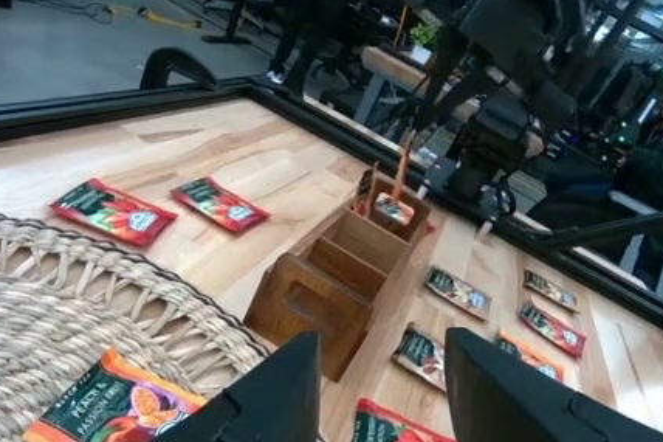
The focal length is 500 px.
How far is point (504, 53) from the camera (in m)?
0.362
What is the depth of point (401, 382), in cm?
37.2
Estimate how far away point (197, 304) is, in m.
0.336
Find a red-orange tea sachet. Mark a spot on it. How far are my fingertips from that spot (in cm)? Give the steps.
Where the fingertips would meet: pixel (387, 354), depth ~ 11.0 cm
Red-orange tea sachet: pixel (95, 205), depth ~ 38.1 cm
Ahead = object depth - fingertip depth = 38.1 - 11.0 = 27.1 cm
Right of the fingertips ~ -19.7 cm
Down from the fingertips ~ -6.6 cm
Total distance = sqrt(ahead**2 + right**2 + down**2) = sqrt(27.1**2 + (-19.7)**2 + (-6.6)**2) = 34.1 cm
